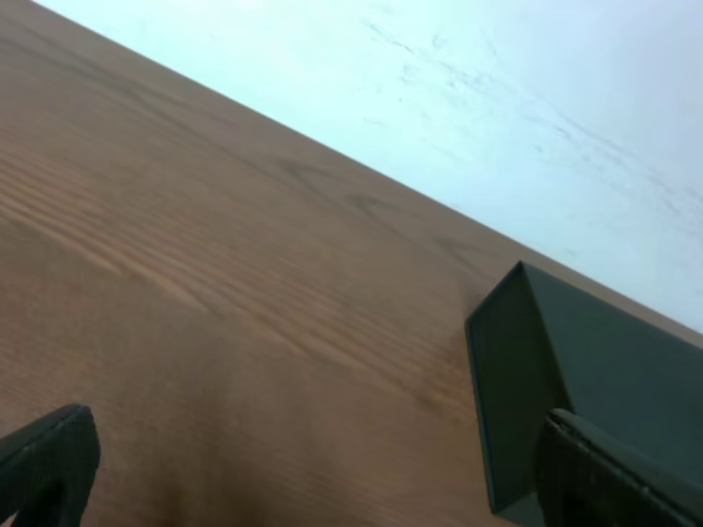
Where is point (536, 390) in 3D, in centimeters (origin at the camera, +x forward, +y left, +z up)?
(31.8, -11.9, -8.2)

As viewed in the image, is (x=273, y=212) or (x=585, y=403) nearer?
(x=585, y=403)

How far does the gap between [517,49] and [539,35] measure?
25 mm

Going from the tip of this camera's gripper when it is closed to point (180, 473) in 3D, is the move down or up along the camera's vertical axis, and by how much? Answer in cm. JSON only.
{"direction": "down", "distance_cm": 7.1}

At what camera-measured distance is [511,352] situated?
362 millimetres

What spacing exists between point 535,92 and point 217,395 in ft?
1.657

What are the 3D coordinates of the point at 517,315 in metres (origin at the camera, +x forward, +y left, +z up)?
(0.376, -0.127, -0.040)

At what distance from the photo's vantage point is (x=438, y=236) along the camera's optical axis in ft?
1.851

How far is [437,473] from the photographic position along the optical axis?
309 millimetres

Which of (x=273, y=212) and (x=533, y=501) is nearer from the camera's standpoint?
(x=533, y=501)

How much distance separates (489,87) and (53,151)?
0.470 meters

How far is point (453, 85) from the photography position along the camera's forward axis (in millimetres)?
578

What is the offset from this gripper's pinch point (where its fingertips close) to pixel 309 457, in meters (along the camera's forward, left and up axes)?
(0.178, 0.016, -0.078)

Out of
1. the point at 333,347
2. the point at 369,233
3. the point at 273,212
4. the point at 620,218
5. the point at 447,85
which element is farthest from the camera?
the point at 620,218

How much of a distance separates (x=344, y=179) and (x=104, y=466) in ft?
1.361

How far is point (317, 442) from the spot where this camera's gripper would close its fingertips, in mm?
201

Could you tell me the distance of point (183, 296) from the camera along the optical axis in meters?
0.315

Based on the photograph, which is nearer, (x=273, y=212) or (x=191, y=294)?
(x=191, y=294)

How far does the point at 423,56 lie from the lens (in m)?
0.562

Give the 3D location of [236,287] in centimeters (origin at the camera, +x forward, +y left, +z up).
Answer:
(34.5, 8.5, -1.8)

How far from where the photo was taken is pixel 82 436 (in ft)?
0.284

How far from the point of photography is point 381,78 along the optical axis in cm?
57.8

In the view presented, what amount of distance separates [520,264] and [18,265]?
36.6 cm

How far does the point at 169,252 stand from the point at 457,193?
42.2 centimetres

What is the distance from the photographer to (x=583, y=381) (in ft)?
1.016

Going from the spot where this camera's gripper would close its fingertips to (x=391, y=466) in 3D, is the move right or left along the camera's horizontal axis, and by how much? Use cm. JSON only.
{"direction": "right", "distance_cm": 3.3}

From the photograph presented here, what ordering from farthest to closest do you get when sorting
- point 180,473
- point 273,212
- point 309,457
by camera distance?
point 273,212, point 309,457, point 180,473
